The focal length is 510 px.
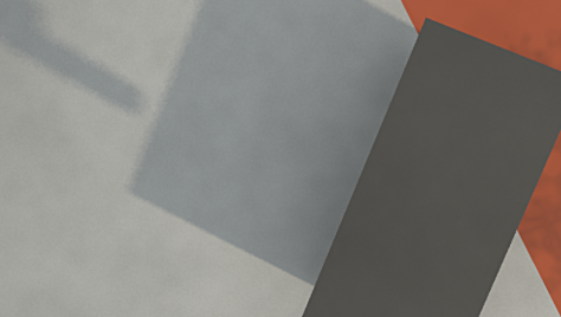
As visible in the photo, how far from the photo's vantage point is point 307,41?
0.221m

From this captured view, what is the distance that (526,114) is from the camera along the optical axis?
0.155 metres

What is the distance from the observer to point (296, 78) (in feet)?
0.730

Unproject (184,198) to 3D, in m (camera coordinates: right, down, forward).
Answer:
(-0.041, 0.017, 0.234)

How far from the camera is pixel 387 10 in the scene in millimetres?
213

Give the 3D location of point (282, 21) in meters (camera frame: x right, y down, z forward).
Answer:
(0.001, -0.059, 0.223)

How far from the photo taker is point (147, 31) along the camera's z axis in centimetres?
23.6

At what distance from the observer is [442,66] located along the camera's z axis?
160mm

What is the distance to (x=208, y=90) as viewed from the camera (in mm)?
231

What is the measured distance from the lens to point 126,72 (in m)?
0.238
